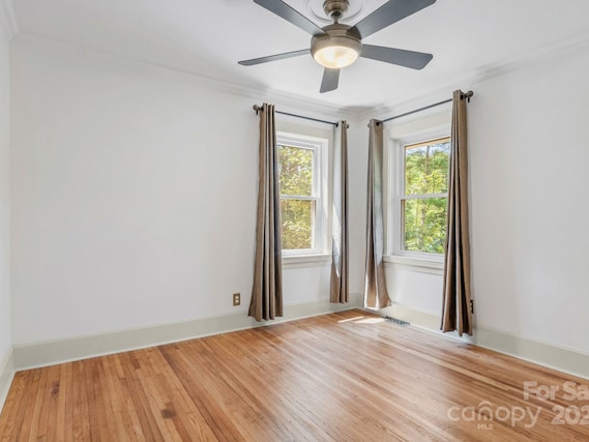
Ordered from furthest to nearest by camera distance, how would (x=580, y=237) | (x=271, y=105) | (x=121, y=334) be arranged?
(x=271, y=105) → (x=121, y=334) → (x=580, y=237)

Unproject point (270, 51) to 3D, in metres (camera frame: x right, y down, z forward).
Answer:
(-0.19, -1.34, 2.73)

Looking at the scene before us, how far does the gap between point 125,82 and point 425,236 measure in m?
3.28

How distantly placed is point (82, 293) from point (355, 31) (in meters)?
2.79

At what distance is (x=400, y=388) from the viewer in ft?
7.61

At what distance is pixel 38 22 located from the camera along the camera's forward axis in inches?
95.2

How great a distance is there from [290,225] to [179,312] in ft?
4.99

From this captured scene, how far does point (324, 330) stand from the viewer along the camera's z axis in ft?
11.6

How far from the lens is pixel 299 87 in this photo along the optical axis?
11.6ft

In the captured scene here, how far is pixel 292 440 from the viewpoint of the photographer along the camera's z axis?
1775 millimetres

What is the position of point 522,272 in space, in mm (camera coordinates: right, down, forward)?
(1875, 426, 2828)

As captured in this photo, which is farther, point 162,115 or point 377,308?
point 377,308

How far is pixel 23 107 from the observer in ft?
8.59

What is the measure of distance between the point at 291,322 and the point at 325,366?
1.17m

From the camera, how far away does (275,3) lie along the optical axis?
5.70 ft

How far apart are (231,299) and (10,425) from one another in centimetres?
189

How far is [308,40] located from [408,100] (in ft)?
5.40

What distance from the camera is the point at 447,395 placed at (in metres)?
2.22

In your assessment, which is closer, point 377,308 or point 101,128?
point 101,128

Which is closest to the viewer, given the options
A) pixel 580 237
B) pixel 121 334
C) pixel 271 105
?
pixel 580 237

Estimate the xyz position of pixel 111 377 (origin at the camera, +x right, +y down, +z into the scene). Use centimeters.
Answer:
(-130, 111, 248)

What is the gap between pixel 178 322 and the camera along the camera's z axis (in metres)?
3.24

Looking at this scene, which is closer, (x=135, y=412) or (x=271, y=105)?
(x=135, y=412)
